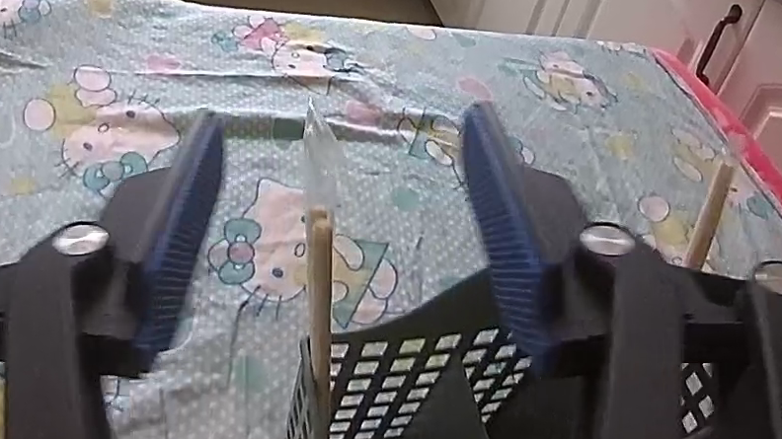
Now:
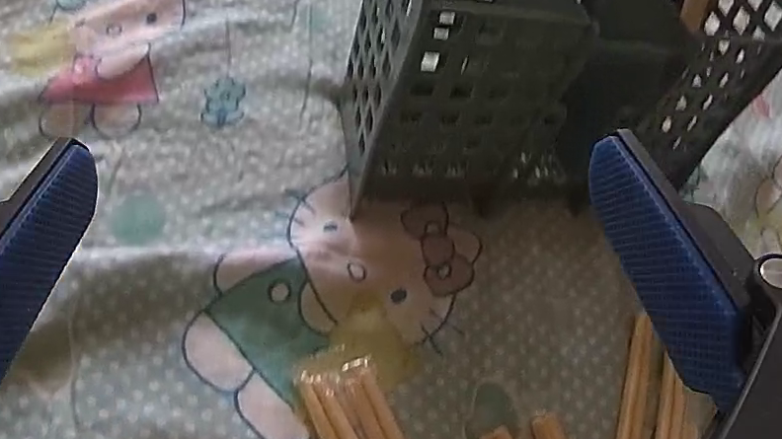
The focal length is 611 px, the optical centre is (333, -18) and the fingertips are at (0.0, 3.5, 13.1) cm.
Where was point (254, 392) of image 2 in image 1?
out of view
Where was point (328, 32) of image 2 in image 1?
[264, 389]
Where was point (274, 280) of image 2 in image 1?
out of view
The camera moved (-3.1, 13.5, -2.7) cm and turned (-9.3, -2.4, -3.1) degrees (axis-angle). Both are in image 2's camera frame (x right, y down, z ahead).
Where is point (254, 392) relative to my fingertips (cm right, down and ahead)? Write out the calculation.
In image 1: out of view, so can't triangulate
Estimated depth ~ 16.7 cm
Right of the camera ~ -2.6 cm
Down from the camera ~ 13.5 cm
From the fingertips = (right, down, depth) - fingertips = (-2.6, 13.5, 16.7) - (0.0, 3.5, 13.1) = (-2.6, 10.0, 3.6) cm
Between the fingers? no
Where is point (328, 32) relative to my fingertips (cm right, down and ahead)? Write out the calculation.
In image 1: (264, 389)
Lens distortion: too large to triangulate
Estimated depth ~ 31.8 cm
Right of the camera = (x - centre x) * depth / focal length = (328 - 333) * 31.8 / 611 = -0.3 cm
Down from the camera = (y - centre y) * depth / focal length = (32 - (-18)) * 31.8 / 611 = 2.6 cm
From the fingertips = (right, down, depth) - fingertips = (-0.3, 2.6, 31.8) - (0.0, 3.5, 13.1) = (-0.3, -0.9, 18.7) cm
Between the fingers? no
